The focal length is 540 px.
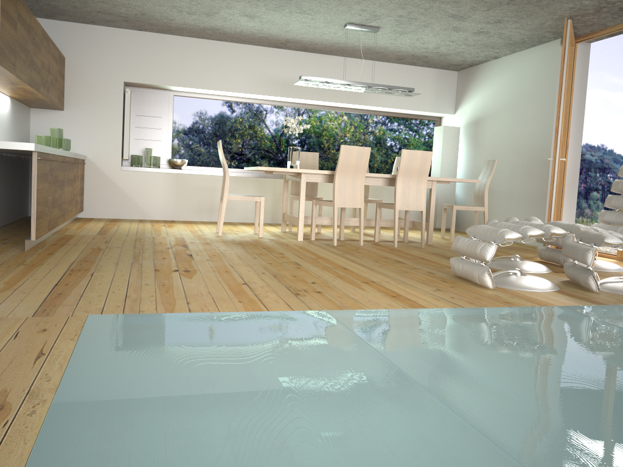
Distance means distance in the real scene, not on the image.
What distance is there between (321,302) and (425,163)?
10.3ft

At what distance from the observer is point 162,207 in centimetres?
724

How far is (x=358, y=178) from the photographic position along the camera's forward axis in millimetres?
5567

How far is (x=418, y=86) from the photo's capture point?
818cm

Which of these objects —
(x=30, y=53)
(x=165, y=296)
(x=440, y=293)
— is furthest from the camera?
(x=30, y=53)

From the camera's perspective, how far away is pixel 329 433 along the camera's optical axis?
1.39 metres

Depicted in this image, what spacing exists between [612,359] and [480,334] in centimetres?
52

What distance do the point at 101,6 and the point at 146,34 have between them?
992 millimetres

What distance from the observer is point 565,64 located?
18.0 feet

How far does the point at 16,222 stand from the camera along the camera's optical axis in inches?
236

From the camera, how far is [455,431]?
1445mm

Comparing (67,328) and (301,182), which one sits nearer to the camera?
(67,328)

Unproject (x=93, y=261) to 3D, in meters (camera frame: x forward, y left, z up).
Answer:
(3.77, 1.52, -0.31)

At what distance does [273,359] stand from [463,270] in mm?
2181

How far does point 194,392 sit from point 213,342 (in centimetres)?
49

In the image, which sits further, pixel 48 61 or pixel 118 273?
pixel 48 61

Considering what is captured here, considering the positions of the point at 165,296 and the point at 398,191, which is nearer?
the point at 165,296

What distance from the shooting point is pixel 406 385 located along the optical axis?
1.75 meters

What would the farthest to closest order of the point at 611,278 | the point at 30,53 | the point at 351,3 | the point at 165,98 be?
the point at 165,98, the point at 351,3, the point at 30,53, the point at 611,278

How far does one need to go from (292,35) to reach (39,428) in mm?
6157

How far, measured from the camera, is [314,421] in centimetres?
146

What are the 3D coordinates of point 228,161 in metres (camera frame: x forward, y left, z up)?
(7.87, 1.21, 0.82)

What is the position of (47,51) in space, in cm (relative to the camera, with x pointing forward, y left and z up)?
(558, 274, 172)
